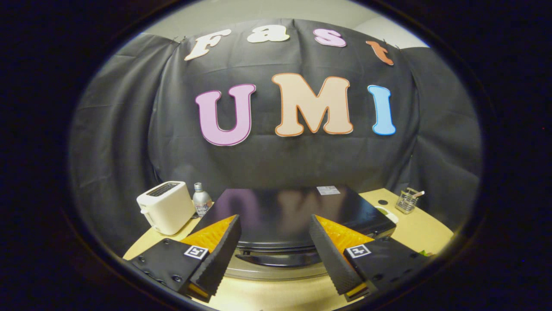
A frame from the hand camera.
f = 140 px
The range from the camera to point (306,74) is 502 mm.
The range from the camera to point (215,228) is 104 mm.
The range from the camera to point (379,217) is 183 mm.
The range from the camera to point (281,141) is 581 mm.
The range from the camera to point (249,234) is 178 mm.
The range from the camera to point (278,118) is 556 mm.
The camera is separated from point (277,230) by 189 mm.
